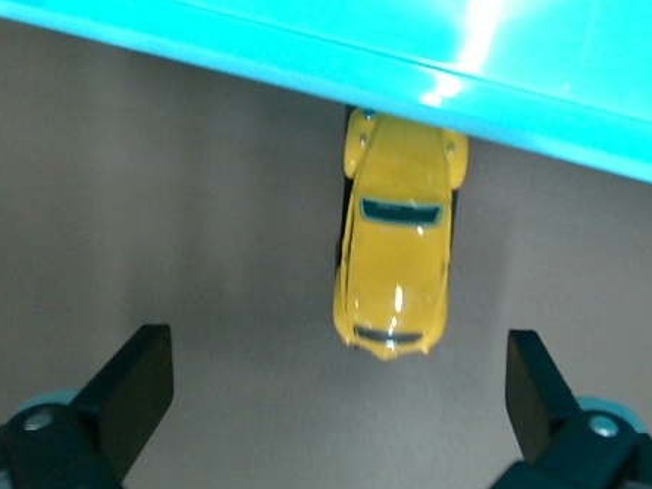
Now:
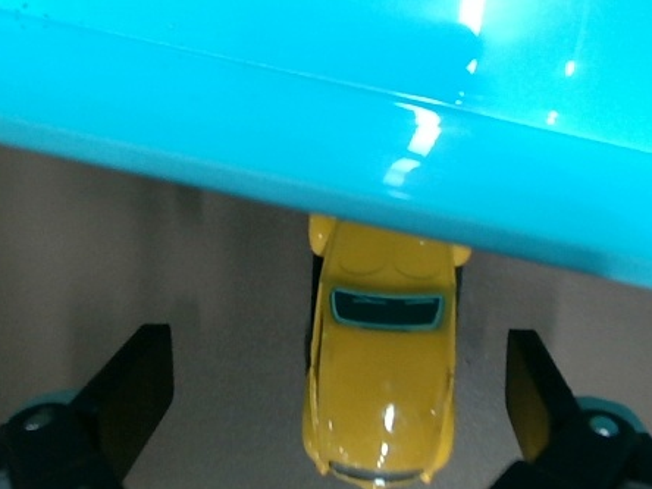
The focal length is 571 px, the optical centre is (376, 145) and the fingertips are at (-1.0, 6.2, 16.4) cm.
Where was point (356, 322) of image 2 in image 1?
[378, 220]
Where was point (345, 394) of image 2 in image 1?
[368, 274]
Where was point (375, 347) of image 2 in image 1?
[390, 239]
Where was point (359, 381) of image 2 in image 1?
[378, 264]
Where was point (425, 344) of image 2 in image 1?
[427, 237]
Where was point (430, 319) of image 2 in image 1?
[432, 219]
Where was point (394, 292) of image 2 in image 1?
[406, 201]
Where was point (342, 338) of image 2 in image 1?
[368, 232]
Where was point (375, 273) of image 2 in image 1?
[393, 187]
